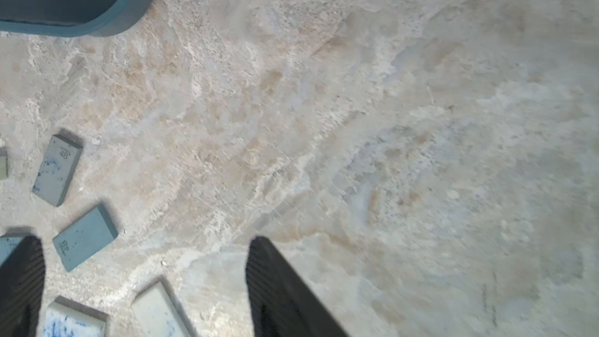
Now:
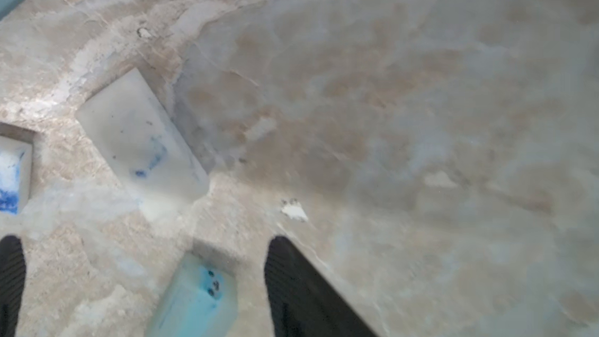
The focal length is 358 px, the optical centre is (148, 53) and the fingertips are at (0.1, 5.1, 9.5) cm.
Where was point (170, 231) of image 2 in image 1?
out of view
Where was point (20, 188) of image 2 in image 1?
out of view
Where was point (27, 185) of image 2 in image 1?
out of view
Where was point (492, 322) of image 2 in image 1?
out of view
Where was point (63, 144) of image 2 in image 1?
[122, 323]
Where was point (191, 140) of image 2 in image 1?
[188, 324]
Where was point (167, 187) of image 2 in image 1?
out of view
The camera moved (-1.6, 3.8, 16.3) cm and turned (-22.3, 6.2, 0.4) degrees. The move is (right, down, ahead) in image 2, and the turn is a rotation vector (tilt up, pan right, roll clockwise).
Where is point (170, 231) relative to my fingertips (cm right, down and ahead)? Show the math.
In image 1: out of view, so can't triangulate
Depth by eye ~ 13.2 cm
Right of the camera ~ 0.8 cm
Down from the camera ~ 6.1 cm
From the fingertips = (right, down, depth) - fingertips = (0.8, 6.1, 13.2) - (0.1, 5.1, 9.5) = (0.7, 1.0, 3.7) cm
Between the fingers? no
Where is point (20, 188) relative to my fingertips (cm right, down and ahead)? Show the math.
In image 1: out of view, so can't triangulate
Depth by eye ~ 13.0 cm
Right of the camera ~ -4.6 cm
Down from the camera ~ 4.6 cm
From the fingertips = (right, down, depth) - fingertips = (-4.6, 4.6, 13.0) - (0.1, 5.1, 9.5) = (-4.7, -0.5, 3.5) cm
Between the fingers? no
